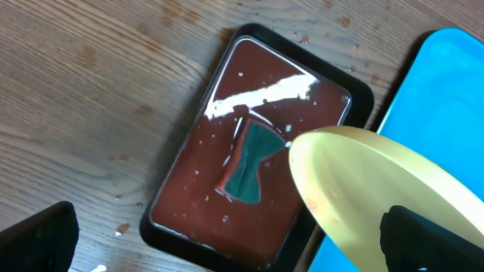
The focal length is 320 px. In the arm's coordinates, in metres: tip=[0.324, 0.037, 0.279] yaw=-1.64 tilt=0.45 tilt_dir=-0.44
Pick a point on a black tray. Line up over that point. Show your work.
Black tray: pixel (163, 240)
Where the gripper would land: (187, 128)
Error right in the picture: about -0.027 m
Error up in the picture: about -0.130 m
Picture right, in the arm's axes = (cos(yaw), sin(yaw)) = (cos(-1.64), sin(-1.64)) = (-0.069, -0.998)
Picture up, in the arm's axes = (-sin(yaw), cos(yaw)) = (0.998, -0.069)
Move = error right * picture right + error up * picture up = -0.027 * (-0.069, -0.998) + (-0.130) * (0.998, -0.069) = (-0.128, 0.036) m
Target = tip + move = (0.324, 0.037) + (-0.128, 0.036) = (0.196, 0.073) m
Length of the move = sqrt((-0.128)^2 + 0.036^2) = 0.133 m
Lined up already (within 0.02 m)? 0.133 >= 0.02, so no
